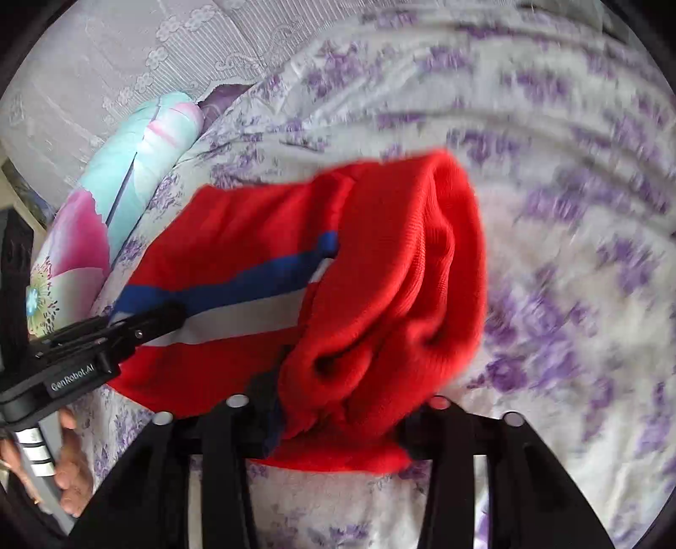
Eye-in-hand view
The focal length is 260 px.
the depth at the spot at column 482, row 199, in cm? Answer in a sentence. Seen from the camera, the spot at column 482, row 199 lies at a depth of 12.4 centimeters.
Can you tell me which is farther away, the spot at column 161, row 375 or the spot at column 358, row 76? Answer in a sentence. Of the two, the spot at column 161, row 375 and the spot at column 358, row 76, the farther is the spot at column 358, row 76.
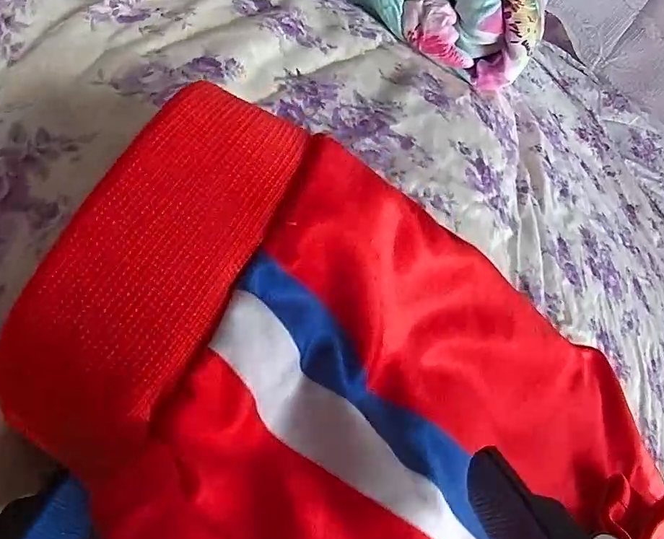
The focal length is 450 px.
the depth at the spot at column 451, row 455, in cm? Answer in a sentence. Seen from the camera, the spot at column 451, row 455 lies at a depth of 11.9 centimeters.
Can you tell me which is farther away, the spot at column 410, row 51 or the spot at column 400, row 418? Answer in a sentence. Of the two, the spot at column 410, row 51 and the spot at column 400, row 418, the farther is the spot at column 410, row 51.
